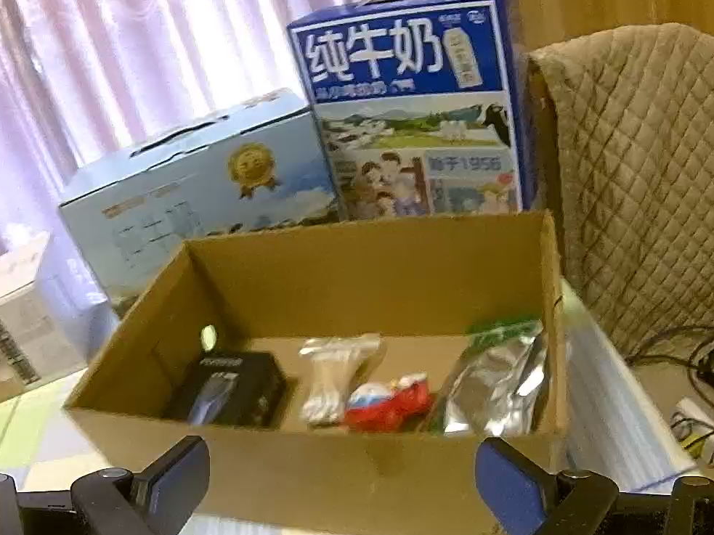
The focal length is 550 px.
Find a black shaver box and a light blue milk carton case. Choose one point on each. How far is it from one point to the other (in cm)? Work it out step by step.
Black shaver box: at (231, 388), depth ≈ 45.7 cm
Light blue milk carton case: at (191, 184), depth ≈ 51.6 cm
Offset in the image plane ≈ 20.1 cm
Depth offset = 51.6 − 45.7 = 5.9 cm
Total distance = √(offset in the image plane² + depth offset²) = √(20.1² + 5.9²) = 20.9 cm
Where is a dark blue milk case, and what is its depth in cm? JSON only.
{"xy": [410, 104], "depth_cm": 51.2}
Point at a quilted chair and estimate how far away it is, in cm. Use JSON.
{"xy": [656, 176], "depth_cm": 62.0}
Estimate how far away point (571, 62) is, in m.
0.55
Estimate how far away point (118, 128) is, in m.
1.37
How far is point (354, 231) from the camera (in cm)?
45.2
